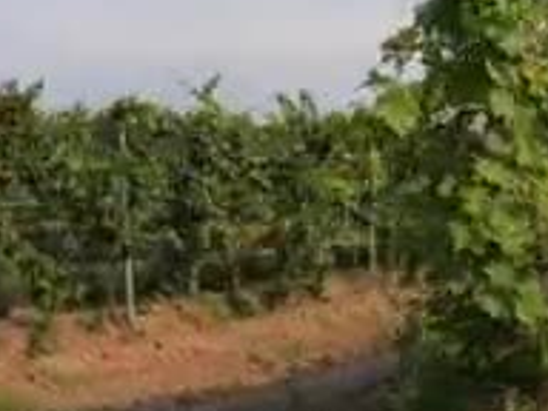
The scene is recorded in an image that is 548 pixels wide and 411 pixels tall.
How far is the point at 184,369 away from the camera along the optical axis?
15300mm

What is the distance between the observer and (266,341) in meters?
17.1

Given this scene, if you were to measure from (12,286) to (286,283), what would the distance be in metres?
4.44

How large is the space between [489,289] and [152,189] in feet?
31.4

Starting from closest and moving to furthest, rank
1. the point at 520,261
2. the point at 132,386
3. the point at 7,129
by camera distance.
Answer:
the point at 520,261
the point at 132,386
the point at 7,129

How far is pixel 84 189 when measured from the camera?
1694 centimetres

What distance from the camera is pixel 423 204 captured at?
8.47m

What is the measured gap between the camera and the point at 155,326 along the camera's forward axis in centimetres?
1676

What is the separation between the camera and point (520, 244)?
829 cm

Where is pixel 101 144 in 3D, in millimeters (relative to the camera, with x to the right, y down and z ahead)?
(-1963, -697, 17783)

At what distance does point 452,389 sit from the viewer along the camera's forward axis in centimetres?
844

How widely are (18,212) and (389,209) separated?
325 inches

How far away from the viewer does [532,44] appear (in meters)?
8.59

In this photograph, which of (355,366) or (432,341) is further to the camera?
(355,366)

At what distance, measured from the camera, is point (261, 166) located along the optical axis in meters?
19.6

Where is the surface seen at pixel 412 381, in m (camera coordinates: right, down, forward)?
(0.75, 0.96, 8.58)

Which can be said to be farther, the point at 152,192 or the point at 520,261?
the point at 152,192

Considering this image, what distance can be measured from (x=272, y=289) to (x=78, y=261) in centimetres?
308

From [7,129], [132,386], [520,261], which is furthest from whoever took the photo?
[7,129]

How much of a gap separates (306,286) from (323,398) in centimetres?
624

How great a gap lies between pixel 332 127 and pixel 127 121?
349 centimetres

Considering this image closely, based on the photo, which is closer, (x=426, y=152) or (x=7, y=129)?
(x=426, y=152)

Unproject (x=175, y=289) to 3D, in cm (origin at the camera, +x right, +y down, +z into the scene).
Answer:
(-116, 99, 1840)
